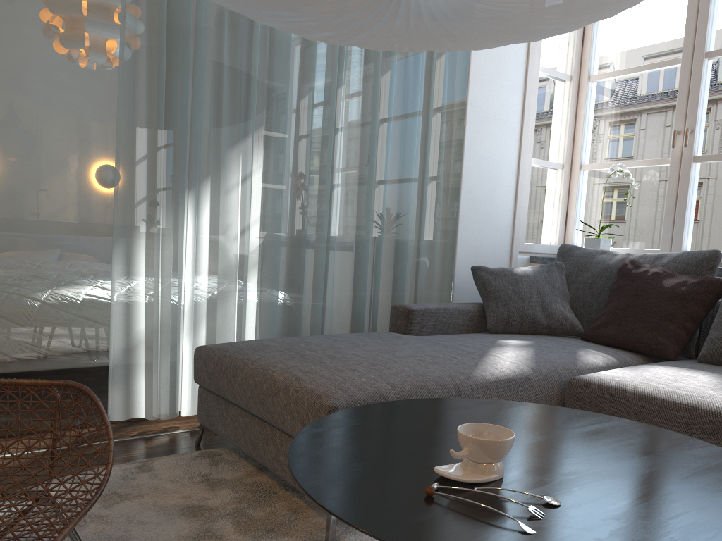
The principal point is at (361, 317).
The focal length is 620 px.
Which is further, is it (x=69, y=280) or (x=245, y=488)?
(x=69, y=280)

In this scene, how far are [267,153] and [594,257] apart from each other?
168cm

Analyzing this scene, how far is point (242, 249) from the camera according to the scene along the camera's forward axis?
8.77 feet

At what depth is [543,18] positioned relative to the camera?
167 cm

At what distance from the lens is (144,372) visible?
2491 mm

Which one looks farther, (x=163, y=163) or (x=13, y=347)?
(x=163, y=163)

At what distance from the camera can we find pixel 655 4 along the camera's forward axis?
26683 mm

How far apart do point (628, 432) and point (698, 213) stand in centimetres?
6361

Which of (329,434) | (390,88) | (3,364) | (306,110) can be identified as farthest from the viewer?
(390,88)

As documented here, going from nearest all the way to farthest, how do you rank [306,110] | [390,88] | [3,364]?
1. [3,364]
2. [306,110]
3. [390,88]

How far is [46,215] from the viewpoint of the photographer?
221 centimetres

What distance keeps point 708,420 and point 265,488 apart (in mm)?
1373

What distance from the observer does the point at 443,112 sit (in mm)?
3241

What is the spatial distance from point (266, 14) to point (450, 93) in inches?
66.0

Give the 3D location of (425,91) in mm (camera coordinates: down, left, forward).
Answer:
(-1141, -326, 3153)

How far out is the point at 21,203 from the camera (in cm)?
216

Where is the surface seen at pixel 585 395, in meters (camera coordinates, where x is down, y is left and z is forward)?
(0.27, -0.77, 2.13)

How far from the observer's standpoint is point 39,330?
2245mm

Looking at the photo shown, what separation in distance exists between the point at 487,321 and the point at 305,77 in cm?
138

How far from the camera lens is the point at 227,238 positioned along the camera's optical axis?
2.62m

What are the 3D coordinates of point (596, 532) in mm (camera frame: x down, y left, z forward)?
(279, -304, 807)

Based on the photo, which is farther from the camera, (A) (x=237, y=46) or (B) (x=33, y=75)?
(A) (x=237, y=46)

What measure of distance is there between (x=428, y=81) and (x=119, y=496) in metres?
2.40
